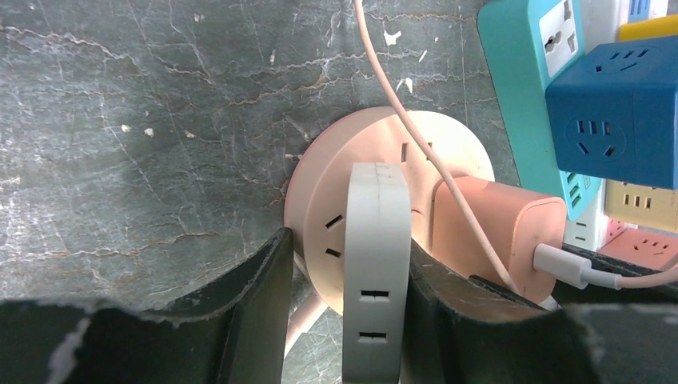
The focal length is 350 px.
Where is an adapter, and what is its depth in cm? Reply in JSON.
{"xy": [613, 95], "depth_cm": 16.8}
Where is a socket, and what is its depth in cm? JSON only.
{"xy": [368, 138], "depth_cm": 13.3}
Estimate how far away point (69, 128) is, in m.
0.111
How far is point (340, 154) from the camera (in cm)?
12.9
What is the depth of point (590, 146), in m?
0.192
